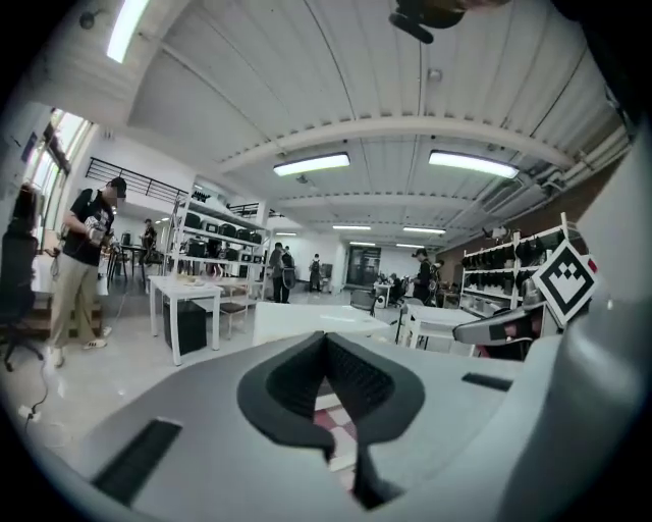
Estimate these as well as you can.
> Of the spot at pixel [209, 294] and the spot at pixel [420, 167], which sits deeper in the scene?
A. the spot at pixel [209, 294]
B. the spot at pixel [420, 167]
B
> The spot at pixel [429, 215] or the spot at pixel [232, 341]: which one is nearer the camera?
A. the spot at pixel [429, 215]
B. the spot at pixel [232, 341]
B
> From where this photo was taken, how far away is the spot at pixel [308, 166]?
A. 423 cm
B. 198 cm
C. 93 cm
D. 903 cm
B
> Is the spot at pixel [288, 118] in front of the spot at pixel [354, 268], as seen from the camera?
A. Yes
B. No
A
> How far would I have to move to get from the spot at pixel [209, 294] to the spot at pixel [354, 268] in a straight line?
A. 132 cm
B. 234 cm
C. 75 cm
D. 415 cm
D
